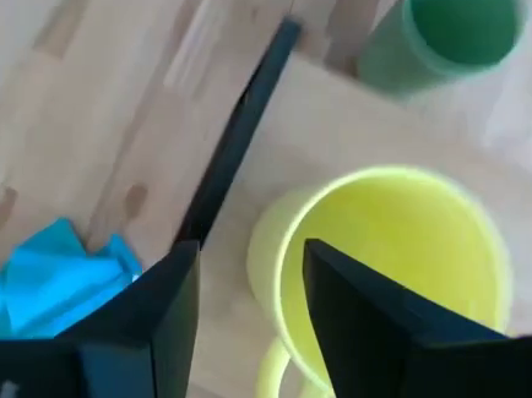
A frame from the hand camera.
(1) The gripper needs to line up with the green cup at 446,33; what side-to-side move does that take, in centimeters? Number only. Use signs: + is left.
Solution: -17.9
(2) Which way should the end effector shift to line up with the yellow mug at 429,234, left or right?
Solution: right
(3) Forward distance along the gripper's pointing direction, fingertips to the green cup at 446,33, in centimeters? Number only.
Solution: 25.9
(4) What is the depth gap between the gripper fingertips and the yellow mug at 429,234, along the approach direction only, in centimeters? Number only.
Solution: 5.1
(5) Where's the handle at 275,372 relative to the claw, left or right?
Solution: right
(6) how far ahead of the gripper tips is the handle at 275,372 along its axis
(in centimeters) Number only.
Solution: 7.6
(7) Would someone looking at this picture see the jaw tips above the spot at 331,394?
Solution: yes
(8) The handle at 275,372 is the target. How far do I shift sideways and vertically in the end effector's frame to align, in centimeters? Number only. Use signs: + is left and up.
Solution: (-2.0, -11.9)
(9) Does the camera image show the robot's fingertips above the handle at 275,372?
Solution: yes
